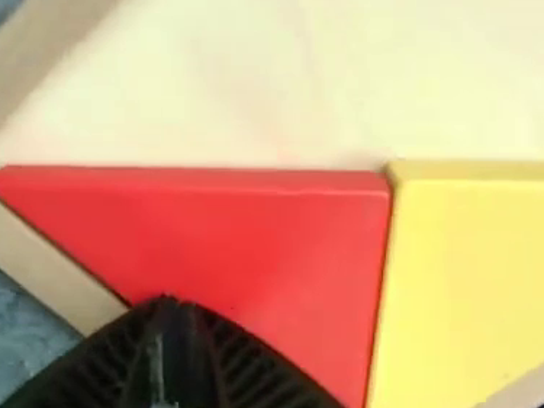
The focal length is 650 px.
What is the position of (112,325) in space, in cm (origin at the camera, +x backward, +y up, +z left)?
(-10.9, -2.1, 2.7)

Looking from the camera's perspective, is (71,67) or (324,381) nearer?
(71,67)

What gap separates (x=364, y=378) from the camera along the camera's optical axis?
128 millimetres

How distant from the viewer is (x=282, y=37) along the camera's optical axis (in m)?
0.104

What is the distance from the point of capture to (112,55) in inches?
3.96

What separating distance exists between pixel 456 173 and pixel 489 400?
0.156 feet

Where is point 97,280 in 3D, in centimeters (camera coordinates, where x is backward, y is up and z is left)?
(-11.7, -1.4, 3.2)

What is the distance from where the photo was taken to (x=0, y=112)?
0.101m

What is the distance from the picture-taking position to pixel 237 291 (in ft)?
0.389

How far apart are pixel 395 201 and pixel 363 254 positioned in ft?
0.037

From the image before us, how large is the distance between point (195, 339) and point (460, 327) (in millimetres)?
48

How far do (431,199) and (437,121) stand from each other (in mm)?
13

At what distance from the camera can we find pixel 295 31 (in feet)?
0.340

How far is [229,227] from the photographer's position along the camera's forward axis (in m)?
0.112

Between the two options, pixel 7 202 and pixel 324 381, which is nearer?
pixel 7 202

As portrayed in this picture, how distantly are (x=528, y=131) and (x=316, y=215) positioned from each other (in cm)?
3.8

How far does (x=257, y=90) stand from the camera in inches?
4.21

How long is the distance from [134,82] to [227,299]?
0.043m

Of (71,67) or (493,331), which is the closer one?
(71,67)

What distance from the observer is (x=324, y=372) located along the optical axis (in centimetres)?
12.7

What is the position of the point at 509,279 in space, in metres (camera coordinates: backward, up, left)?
(-0.117, -0.013, -0.041)
